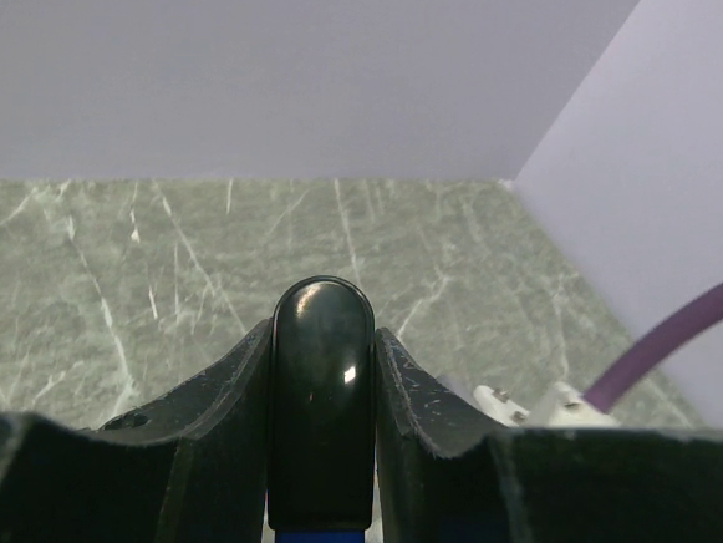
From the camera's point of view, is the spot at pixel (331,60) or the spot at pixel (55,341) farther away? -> The spot at pixel (331,60).
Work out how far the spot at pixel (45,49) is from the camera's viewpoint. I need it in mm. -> 412 mm.
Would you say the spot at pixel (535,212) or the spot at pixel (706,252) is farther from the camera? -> The spot at pixel (535,212).
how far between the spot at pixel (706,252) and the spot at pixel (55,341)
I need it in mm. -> 735 mm.
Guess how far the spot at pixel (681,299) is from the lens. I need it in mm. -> 656 mm.
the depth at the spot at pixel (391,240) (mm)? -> 631 mm.
